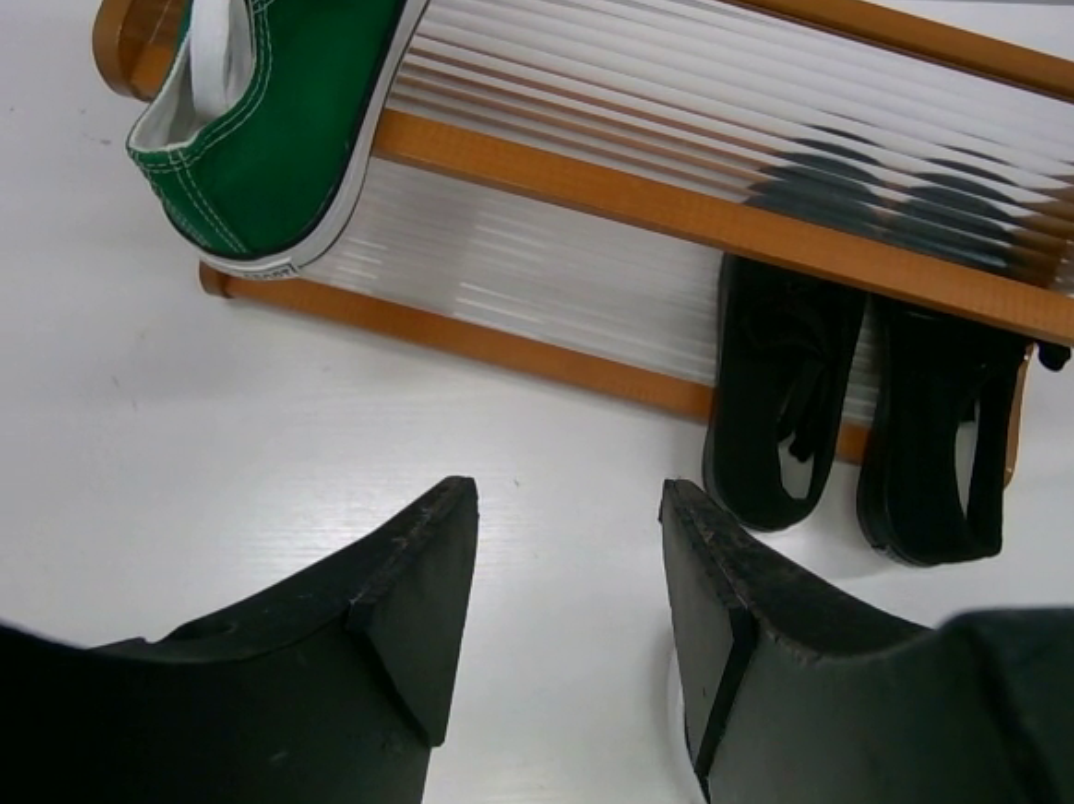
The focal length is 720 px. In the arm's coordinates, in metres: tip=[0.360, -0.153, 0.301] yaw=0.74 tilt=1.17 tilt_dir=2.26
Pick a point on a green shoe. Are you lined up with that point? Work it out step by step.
Green shoe: at (251, 142)
Where the gripper would land if it went straight down: (535, 573)
Error right in the image: about -0.103 m
Error up in the image: about 0.128 m
Image right, in the arm's axes = (cos(yaw), sin(yaw)) = (cos(0.74), sin(0.74)) = (0.738, 0.674)
Image up, in the arm's axes = (-sin(yaw), cos(yaw)) = (-0.674, 0.738)
Move = error right * image right + error up * image up = -0.103 * (0.738, 0.674) + 0.128 * (-0.674, 0.738) = (-0.162, 0.025) m
New position = tip + move = (0.360, -0.153) + (-0.162, 0.025) = (0.198, -0.128) m
Distance to move = sqrt((-0.162)^2 + 0.025^2) = 0.164 m
Lined up (within 0.02 m)? 0.164 >= 0.02, so no
